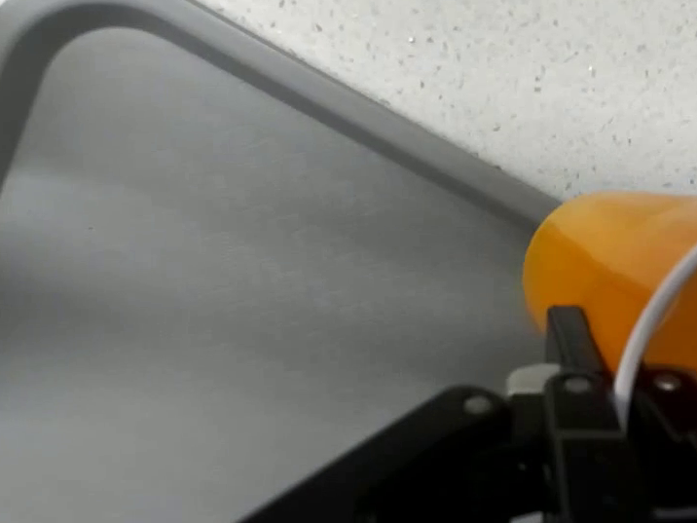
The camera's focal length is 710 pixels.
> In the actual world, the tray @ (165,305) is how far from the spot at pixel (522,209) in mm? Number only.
166
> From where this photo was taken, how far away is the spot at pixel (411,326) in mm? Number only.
332
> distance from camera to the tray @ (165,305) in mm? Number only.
336
